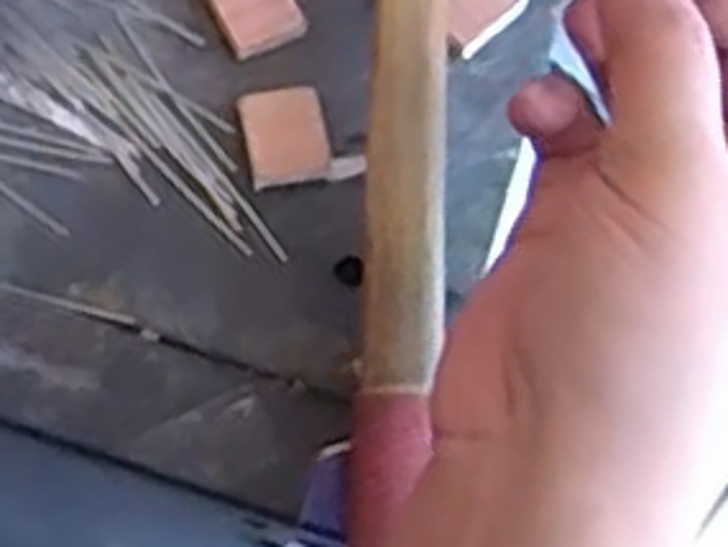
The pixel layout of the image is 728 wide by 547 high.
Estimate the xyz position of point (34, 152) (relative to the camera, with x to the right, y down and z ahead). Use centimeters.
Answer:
(-8.4, -3.1, 37.7)

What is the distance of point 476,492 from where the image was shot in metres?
0.270

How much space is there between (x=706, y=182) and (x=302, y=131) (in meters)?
0.145

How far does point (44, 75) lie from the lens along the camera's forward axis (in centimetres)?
38.5

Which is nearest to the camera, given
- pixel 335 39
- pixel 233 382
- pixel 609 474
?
pixel 609 474

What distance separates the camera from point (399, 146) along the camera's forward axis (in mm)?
373

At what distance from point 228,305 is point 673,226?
0.458 feet

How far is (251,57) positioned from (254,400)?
0.308ft

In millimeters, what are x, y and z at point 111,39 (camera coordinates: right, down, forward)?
(-66, -62, 393)

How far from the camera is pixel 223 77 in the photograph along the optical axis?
1.288 ft

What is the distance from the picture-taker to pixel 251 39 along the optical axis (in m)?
0.394

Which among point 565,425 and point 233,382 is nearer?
point 565,425

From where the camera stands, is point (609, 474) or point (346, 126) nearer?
point (609, 474)

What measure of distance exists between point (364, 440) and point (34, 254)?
0.094 meters

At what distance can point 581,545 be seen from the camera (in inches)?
10.09

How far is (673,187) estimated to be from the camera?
26.0cm

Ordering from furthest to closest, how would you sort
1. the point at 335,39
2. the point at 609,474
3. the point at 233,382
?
the point at 335,39, the point at 233,382, the point at 609,474

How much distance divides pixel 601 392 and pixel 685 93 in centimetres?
5.4

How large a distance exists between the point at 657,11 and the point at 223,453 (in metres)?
0.145

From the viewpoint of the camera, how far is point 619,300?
0.843ft

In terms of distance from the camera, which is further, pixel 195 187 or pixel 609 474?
pixel 195 187

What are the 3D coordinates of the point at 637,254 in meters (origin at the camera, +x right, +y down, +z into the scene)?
(0.045, -0.003, 0.258)

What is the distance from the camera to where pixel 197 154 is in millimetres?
383
